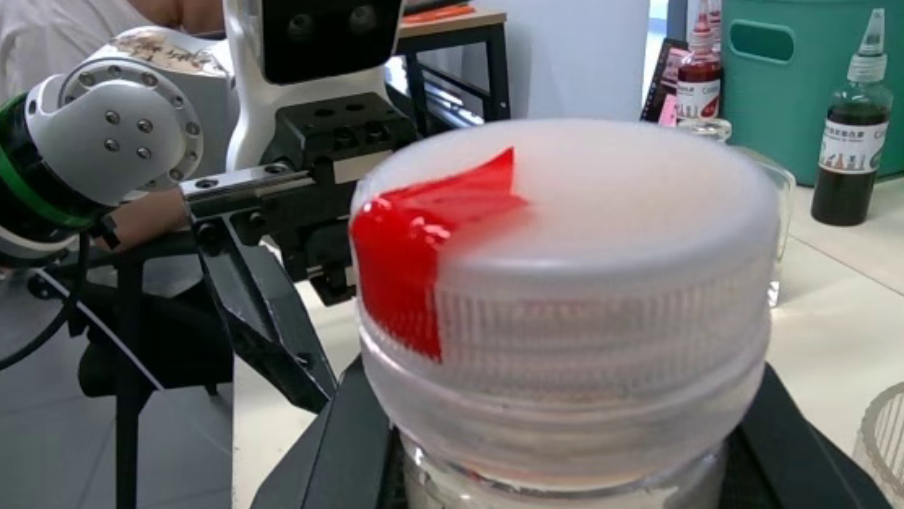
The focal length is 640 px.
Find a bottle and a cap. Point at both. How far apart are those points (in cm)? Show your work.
Bottle: at (860, 104), depth ≈ 43.5 cm
Cap: at (869, 64), depth ≈ 42.6 cm
Difference in the image plane ≈ 2.5 cm
Depth difference = 43.5 - 42.6 = 0.9 cm
Straight-line distance = sqrt(difference in the image plane^2 + depth difference^2) = sqrt(2.5^2 + 0.9^2) = 2.7 cm
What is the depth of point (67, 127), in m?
0.242
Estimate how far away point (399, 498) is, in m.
0.065
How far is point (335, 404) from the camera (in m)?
0.071
